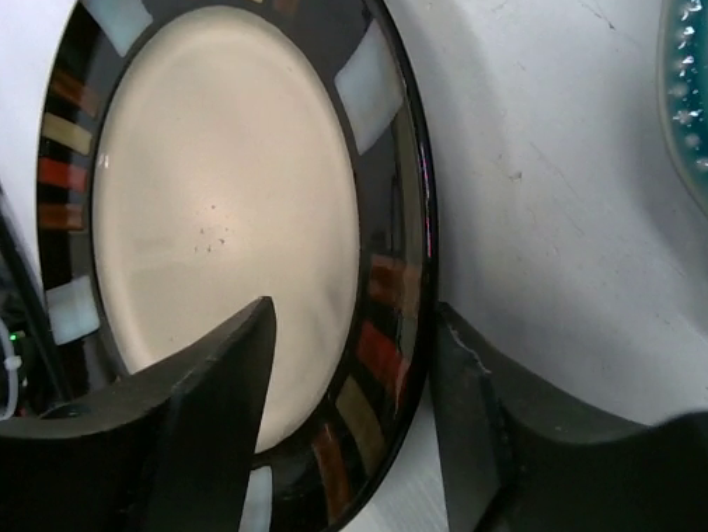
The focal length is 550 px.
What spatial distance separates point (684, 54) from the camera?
0.287 ft

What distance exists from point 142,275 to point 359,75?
0.145m

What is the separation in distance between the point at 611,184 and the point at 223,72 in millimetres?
133

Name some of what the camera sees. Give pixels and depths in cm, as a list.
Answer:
- dark-rimmed cream plate (226, 211): 19.6 cm

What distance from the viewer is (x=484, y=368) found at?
0.314 ft

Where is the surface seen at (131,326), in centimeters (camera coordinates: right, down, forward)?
(-9.8, 2.6, 24.5)

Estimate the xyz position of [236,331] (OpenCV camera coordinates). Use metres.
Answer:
(-0.025, 0.014, 0.118)

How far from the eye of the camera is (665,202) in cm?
11.3

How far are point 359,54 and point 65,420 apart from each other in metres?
0.103

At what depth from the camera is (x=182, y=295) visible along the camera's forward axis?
0.218 m

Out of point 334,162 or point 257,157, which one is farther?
point 257,157

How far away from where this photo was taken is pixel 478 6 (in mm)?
137

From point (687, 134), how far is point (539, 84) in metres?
0.047

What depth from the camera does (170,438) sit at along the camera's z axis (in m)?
0.076

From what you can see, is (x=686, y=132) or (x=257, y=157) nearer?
(x=686, y=132)

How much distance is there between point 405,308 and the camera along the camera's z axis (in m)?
0.130

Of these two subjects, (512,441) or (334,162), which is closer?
(512,441)

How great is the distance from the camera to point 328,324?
0.165 metres
